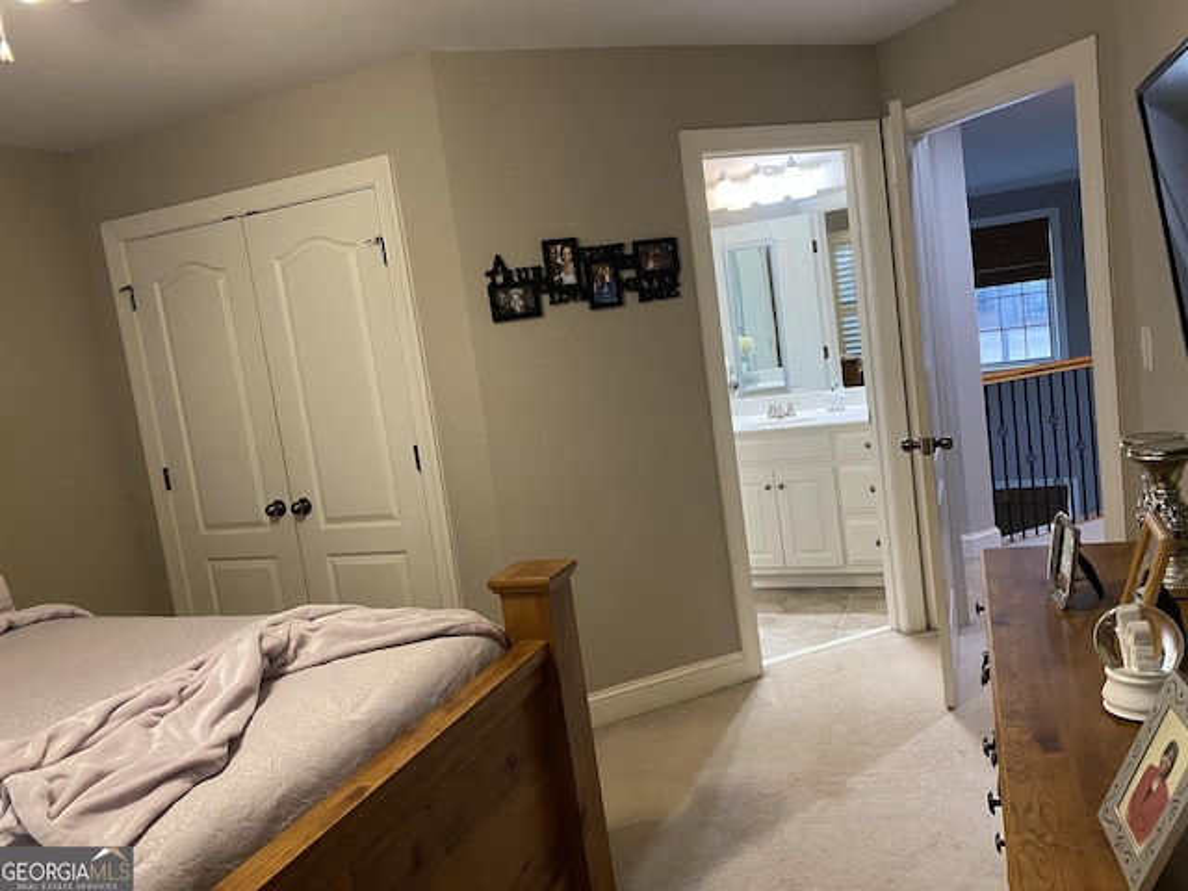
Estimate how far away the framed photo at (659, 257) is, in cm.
312.5
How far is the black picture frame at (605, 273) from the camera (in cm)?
306.2
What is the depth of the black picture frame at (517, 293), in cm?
297.7
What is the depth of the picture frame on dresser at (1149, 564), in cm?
136.8
